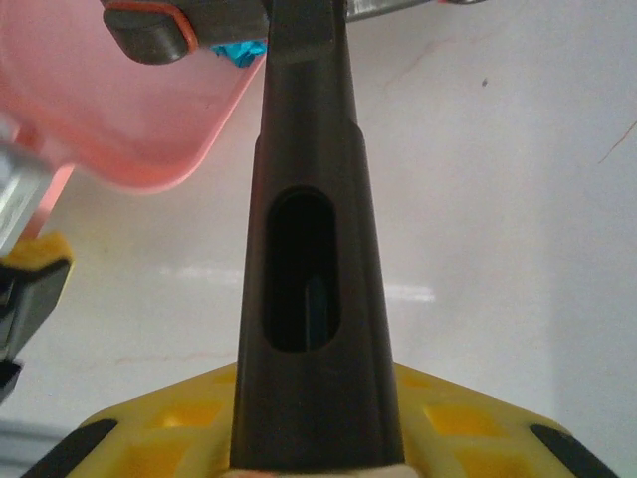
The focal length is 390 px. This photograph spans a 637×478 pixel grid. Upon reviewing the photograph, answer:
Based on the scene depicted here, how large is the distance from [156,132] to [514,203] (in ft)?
0.640

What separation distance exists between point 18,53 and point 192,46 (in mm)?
161

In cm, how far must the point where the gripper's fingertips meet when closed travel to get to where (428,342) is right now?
15.7

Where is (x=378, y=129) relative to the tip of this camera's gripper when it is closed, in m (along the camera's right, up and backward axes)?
(0.030, 0.089, -0.106)

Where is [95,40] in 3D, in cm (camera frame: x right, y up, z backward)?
(-11.5, 10.4, -20.2)

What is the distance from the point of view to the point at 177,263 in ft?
0.775

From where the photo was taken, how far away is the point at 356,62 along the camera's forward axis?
0.628ft

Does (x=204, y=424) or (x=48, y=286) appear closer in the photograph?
(x=204, y=424)

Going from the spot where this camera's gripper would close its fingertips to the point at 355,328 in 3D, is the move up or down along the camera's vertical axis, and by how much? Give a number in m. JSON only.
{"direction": "up", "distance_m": 0.021}

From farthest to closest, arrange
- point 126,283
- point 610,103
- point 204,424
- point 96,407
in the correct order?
1. point 96,407
2. point 126,283
3. point 610,103
4. point 204,424

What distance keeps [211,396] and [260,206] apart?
0.037 m

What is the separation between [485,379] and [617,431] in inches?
3.46

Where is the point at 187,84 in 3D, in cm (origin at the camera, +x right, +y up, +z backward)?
(-6.7, 8.1, -20.4)

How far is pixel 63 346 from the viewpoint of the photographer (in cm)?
26.6

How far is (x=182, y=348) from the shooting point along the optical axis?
0.837 feet

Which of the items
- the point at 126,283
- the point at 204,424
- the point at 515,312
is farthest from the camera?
the point at 126,283

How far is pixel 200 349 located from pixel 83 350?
8.5 centimetres

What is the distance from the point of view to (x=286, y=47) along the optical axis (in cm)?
8.5

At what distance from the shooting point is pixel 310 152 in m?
0.067

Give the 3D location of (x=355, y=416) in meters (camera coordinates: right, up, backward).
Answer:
(0.005, -0.023, -0.049)

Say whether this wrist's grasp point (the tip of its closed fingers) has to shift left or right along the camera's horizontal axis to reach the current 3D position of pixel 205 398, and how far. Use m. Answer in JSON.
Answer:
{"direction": "left", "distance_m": 0.022}

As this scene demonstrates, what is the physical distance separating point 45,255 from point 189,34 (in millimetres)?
149

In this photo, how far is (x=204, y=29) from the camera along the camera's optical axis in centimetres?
11.2

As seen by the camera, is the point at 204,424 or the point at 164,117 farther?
the point at 164,117

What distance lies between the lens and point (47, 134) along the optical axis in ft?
0.651

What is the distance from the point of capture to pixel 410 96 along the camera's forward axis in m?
0.193

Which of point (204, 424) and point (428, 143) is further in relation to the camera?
point (428, 143)
